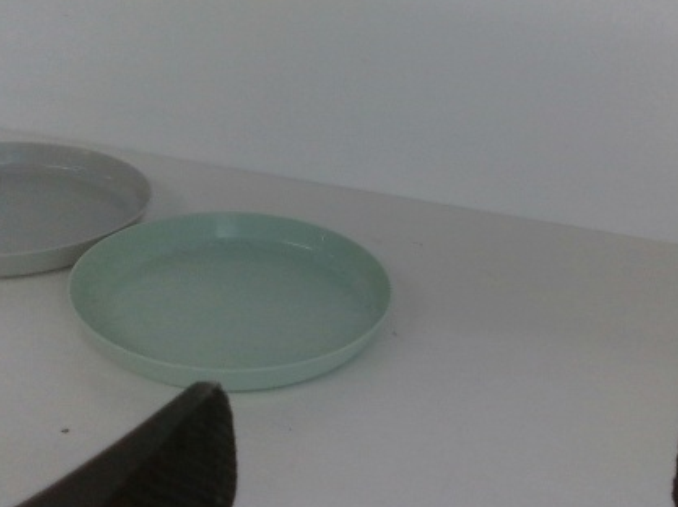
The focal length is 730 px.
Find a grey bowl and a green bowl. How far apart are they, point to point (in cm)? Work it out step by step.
Grey bowl: pixel (8, 203), depth ≈ 53.2 cm
Green bowl: pixel (228, 296), depth ≈ 45.6 cm
Gap across the image ≈ 18.7 cm
Depth gap = 53.2 - 45.6 = 7.6 cm
Distance = √(gap across the image² + depth gap²) = √(18.7² + 7.6²) = 20.2 cm
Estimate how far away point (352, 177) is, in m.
0.645
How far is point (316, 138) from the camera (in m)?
0.633
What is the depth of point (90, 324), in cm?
39.8
